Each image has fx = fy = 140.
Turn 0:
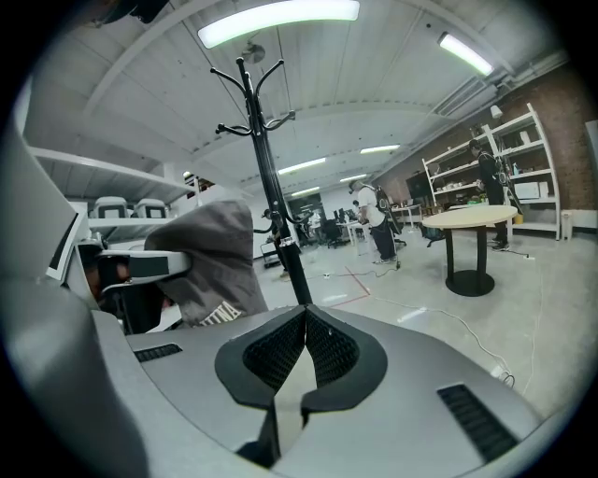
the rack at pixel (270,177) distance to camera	0.41 meters
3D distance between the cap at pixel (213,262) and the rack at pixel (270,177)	0.34 meters
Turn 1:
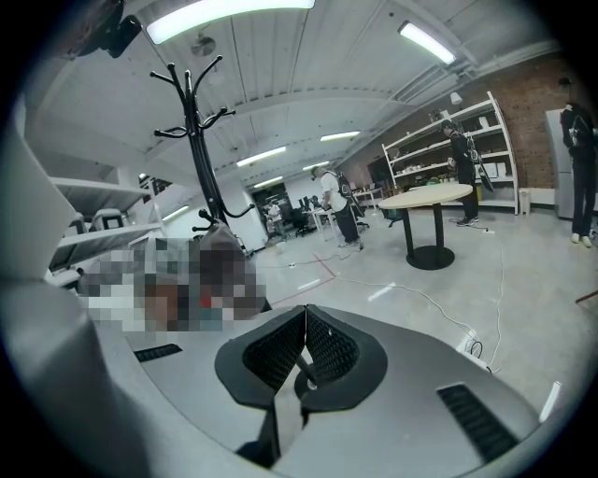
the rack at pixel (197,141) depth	0.34 meters
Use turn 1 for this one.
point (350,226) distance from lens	2.50 meters
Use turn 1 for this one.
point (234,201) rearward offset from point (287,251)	0.81 meters
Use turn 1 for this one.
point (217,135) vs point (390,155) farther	Point (390,155)
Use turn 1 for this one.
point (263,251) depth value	4.69 meters
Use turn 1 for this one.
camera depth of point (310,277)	1.95 meters
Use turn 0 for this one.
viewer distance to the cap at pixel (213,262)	0.15 meters
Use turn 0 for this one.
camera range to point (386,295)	1.42 meters
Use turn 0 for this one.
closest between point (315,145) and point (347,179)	Point (315,145)
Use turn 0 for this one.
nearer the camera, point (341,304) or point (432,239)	Point (341,304)
